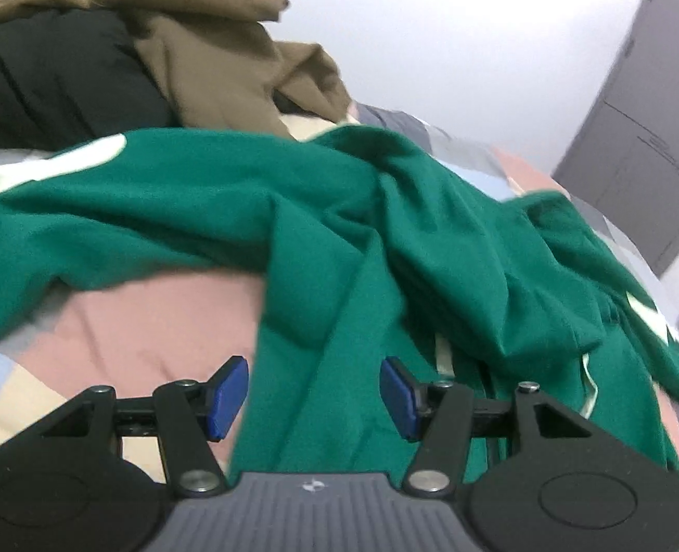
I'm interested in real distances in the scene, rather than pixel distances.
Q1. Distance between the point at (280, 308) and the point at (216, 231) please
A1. 7.8 centimetres

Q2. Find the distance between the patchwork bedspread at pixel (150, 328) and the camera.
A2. 26.0 centimetres

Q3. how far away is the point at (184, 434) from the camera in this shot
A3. 7.5 centimetres

